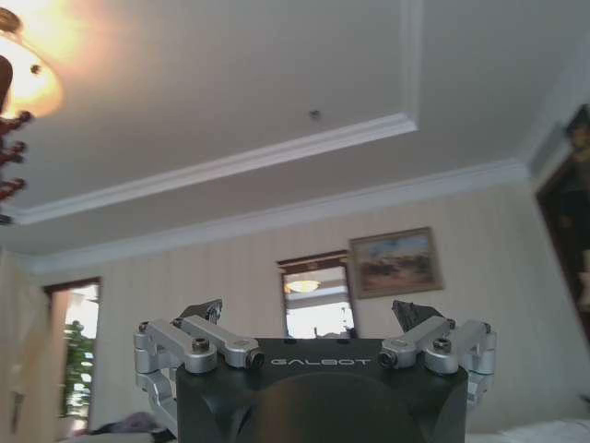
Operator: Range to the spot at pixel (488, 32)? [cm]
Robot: About 202.7 centimeters
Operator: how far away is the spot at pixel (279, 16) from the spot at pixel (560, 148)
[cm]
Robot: About 232.6 centimeters
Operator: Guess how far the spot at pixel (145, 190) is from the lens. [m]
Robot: About 3.390 meters
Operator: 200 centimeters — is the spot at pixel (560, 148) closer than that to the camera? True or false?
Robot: False
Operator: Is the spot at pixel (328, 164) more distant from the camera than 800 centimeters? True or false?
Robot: False
